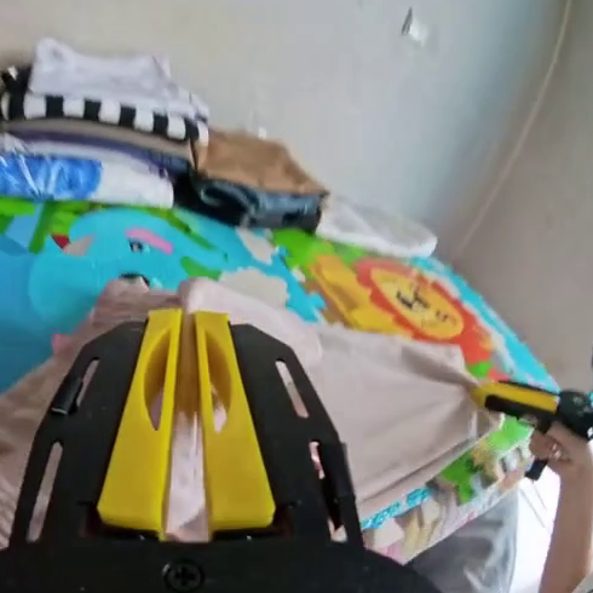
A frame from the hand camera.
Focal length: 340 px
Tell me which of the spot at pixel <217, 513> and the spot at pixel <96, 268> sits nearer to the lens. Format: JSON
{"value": "spot at pixel <217, 513>"}
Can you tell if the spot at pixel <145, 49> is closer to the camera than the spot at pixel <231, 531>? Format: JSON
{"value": false}
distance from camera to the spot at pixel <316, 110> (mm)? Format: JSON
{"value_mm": 1178}
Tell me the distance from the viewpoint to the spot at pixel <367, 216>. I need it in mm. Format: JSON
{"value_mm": 1296}
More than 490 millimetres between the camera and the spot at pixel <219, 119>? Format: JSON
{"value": true}
